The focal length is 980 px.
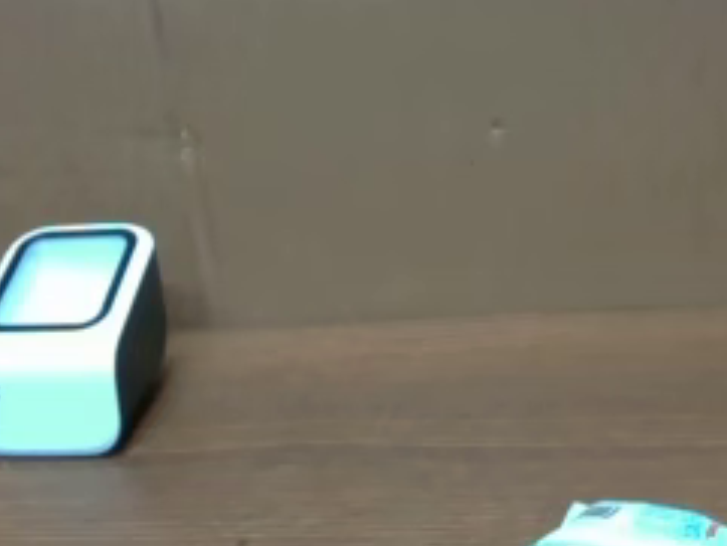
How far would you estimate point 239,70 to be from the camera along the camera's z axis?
616 mm

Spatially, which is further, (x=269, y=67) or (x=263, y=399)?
(x=269, y=67)

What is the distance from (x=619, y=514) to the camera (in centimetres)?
35.8

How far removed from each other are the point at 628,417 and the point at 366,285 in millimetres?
214

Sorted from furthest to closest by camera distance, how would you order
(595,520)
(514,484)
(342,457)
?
(342,457)
(514,484)
(595,520)

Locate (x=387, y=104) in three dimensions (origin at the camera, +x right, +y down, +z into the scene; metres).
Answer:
(0.015, -0.102, 0.613)

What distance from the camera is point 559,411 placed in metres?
0.512

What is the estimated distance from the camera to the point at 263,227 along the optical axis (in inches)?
25.48

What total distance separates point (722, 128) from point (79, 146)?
402 millimetres

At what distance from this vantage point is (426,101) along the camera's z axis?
0.610 meters

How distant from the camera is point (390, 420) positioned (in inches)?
20.39

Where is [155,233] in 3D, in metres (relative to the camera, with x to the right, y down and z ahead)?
(-0.138, -0.025, 0.655)

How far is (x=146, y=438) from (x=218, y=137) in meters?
0.207

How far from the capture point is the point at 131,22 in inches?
24.16

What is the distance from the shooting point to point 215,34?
610 mm

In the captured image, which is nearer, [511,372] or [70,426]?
[70,426]

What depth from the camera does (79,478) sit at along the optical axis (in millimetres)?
492

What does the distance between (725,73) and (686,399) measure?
0.669 feet

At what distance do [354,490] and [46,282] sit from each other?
218 millimetres

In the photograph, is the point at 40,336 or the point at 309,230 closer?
the point at 40,336

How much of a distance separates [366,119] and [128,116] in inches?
5.98

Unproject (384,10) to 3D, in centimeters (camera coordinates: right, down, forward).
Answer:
(1.3, -15.4, 59.6)

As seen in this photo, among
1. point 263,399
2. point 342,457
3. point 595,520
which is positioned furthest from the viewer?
point 263,399
